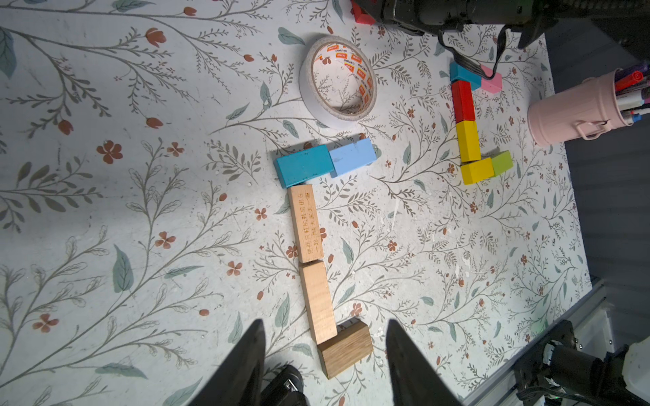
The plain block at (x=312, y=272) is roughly 28 millimeters across.
